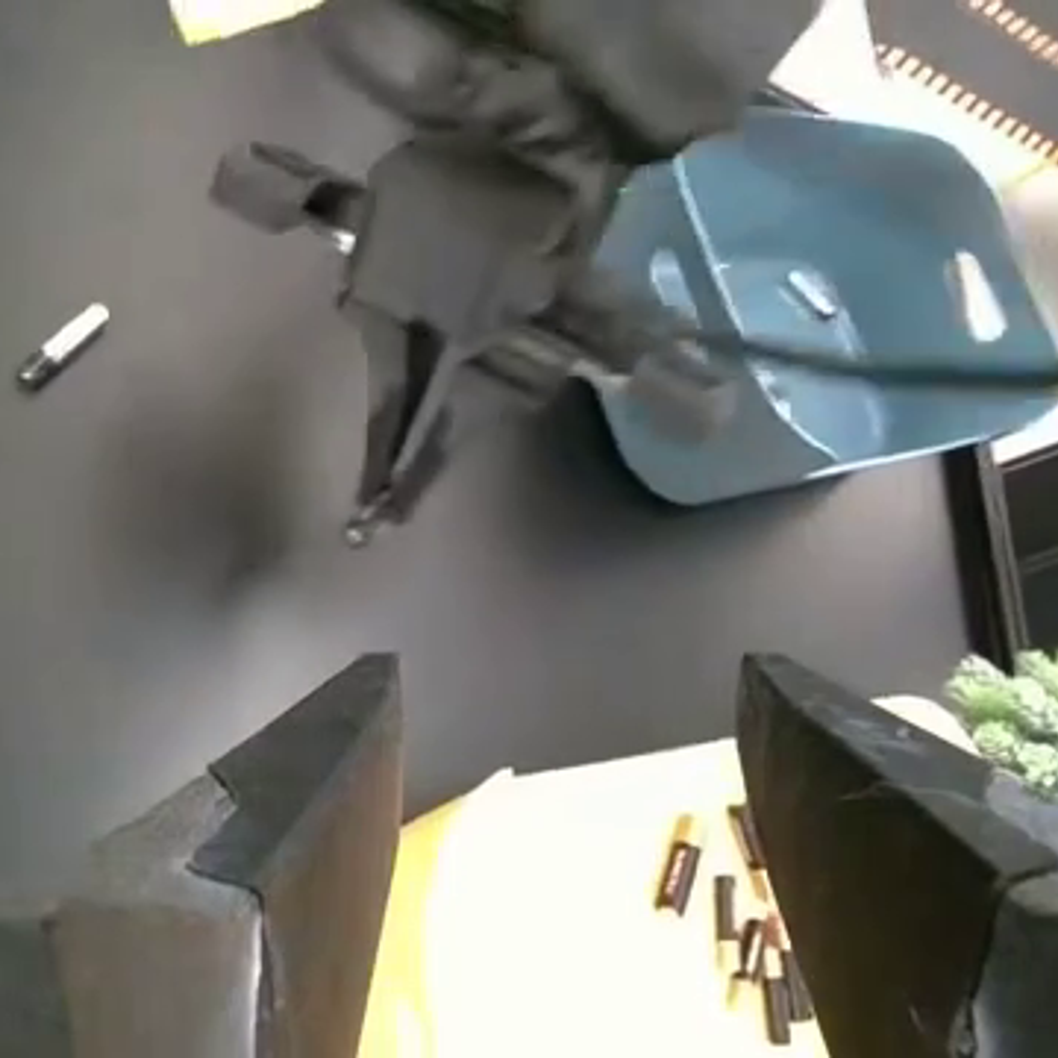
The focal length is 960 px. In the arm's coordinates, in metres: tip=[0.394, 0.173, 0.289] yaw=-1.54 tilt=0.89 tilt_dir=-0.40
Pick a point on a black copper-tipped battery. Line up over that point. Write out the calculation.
Black copper-tipped battery: at (60, 351)
Where the gripper would land: (136, 874)
Error right in the picture: about -0.060 m
Error up in the picture: about 0.200 m
Picture right, in the arm's axes = (cos(yaw), sin(yaw)) = (cos(-1.54), sin(-1.54)) = (0.031, -1.000)
Picture up, in the arm's axes = (-sin(yaw), cos(yaw)) = (1.000, 0.031)
Move = error right * picture right + error up * picture up = -0.060 * (0.031, -1.000) + 0.200 * (1.000, 0.031) = (0.198, 0.066) m
Goal = tip + move = (0.394, 0.173) + (0.198, 0.066) = (0.592, 0.239) m
Length of the move = sqrt(0.198^2 + 0.066^2) = 0.209 m
Lined up before the move (within 0.02 m)? 0.209 >= 0.02, so no
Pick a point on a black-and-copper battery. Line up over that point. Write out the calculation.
Black-and-copper battery: at (686, 839)
Where the gripper would land: (136, 874)
Error right in the picture: about 0.248 m
Error up in the picture: about 0.026 m
Picture right, in the arm's axes = (cos(yaw), sin(yaw)) = (cos(-1.54), sin(-1.54)) = (0.031, -1.000)
Picture up, in the arm's axes = (-sin(yaw), cos(yaw)) = (1.000, 0.031)
Move = error right * picture right + error up * picture up = 0.248 * (0.031, -1.000) + 0.026 * (1.000, 0.031) = (0.034, -0.247) m
Goal = tip + move = (0.394, 0.173) + (0.034, -0.247) = (0.428, -0.074) m
Length of the move = sqrt(0.034^2 + (-0.247)^2) = 0.249 m
Lined up before the move (within 0.02 m)? 0.249 >= 0.02, so no
